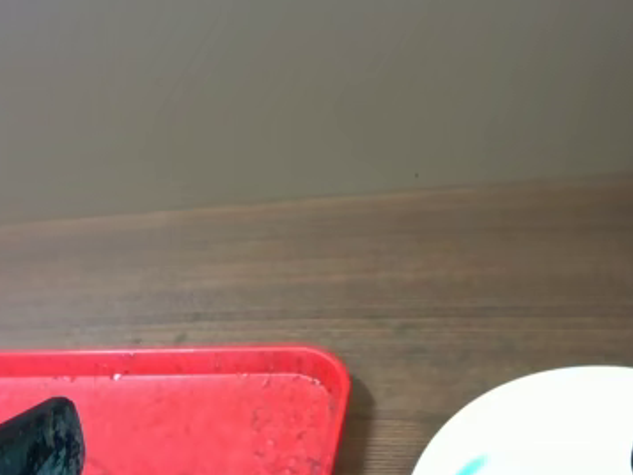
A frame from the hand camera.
How far left or right of the fingertips is the tray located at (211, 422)? Around 9.4 cm left.
How far off is the tray from whoever took this picture? The camera is 36.4 cm from the tray.
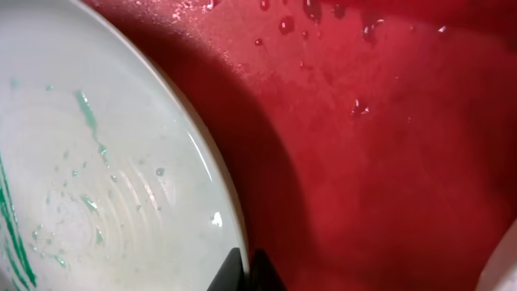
How far left or right of the fingertips is the plate located at (107, 223)? Around 5.6 cm left.
How far off is the plate located at (107, 223) from whoever took this picture? The camera is 11.3 cm from the plate located at (107, 223).
